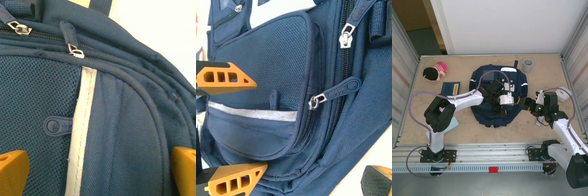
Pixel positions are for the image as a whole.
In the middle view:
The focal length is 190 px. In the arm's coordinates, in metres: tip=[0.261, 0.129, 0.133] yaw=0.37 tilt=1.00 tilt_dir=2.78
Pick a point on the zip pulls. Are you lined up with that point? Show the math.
Zip pulls: at (336, 91)
Spot straight below the gripper: (373, 156)
Error right in the picture ≈ -0.003 m
Error up in the picture ≈ 0.055 m
Picture right, in the arm's axes = (cos(yaw), sin(yaw)) = (cos(0.37), sin(0.37)) = (0.932, 0.362)
Picture up, in the arm's axes = (-sin(yaw), cos(yaw)) = (-0.362, 0.932)
Move = error right × picture right + error up × picture up = -0.003 × (0.932, 0.362) + 0.055 × (-0.362, 0.932) = (-0.023, 0.050) m
Goal = tip + move = (0.261, 0.129) + (-0.023, 0.050) = (0.238, 0.179) m
Length of the move = √((-0.023)² + 0.050²) = 0.055 m
Lined up (within 0.02 m)? 0.055 ≥ 0.02, so no
